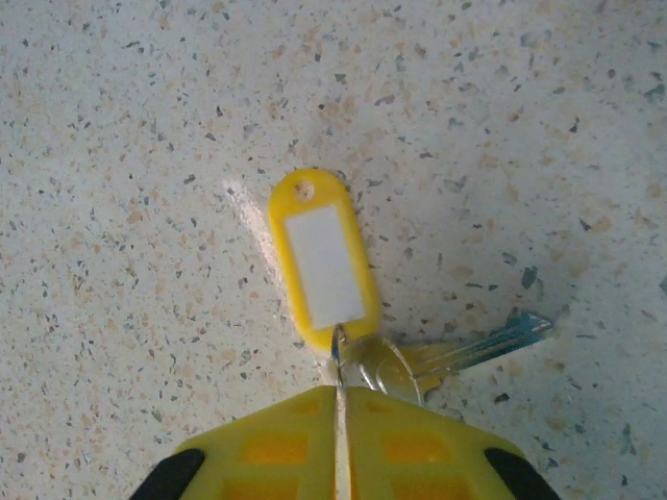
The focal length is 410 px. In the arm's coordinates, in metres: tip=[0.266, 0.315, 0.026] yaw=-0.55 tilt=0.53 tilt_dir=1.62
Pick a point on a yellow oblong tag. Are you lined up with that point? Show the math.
Yellow oblong tag: at (329, 283)
Where the gripper would land: (358, 384)
Offset right in the image ≈ -0.008 m
Offset up in the image ≈ 0.027 m
Image right, in the arm's axes = (cos(yaw), sin(yaw)) = (cos(-0.55), sin(-0.55)) = (0.853, -0.523)
Image up, in the arm's axes = (-sin(yaw), cos(yaw)) = (0.523, 0.853)
Move = offset right · image right + offset up · image up = -0.008 · (0.853, -0.523) + 0.027 · (0.523, 0.853) = (0.007, 0.027) m
New position = tip + move = (0.266, 0.315) + (0.007, 0.027) = (0.273, 0.342) m
Length of the move = √(0.007² + 0.027²) = 0.028 m
Lined up (within 0.02 m)? 0.028 ≥ 0.02, so no
